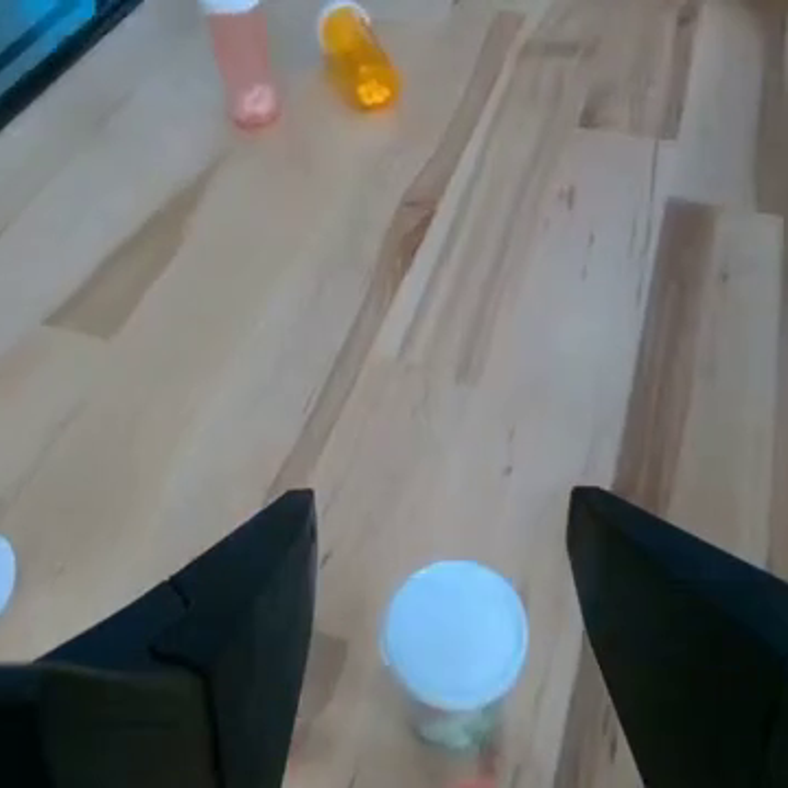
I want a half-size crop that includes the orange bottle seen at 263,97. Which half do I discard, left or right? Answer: right
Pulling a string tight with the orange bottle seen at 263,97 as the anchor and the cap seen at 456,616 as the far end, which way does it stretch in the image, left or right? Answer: right
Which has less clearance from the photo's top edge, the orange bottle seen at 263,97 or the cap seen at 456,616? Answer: the orange bottle
